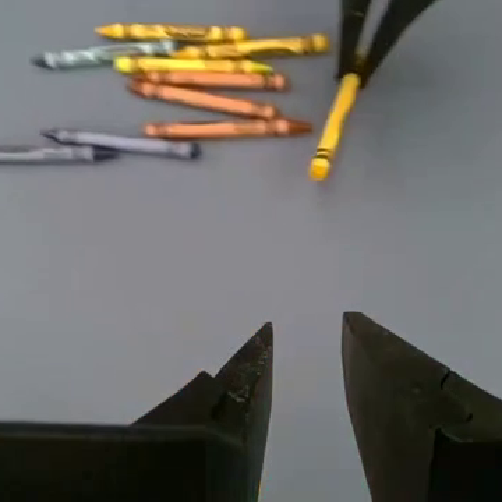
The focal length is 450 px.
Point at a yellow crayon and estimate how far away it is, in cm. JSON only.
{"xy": [320, 172], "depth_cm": 22.6}
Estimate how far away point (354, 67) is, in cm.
23.5
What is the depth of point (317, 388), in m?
0.21
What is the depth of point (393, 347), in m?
0.08
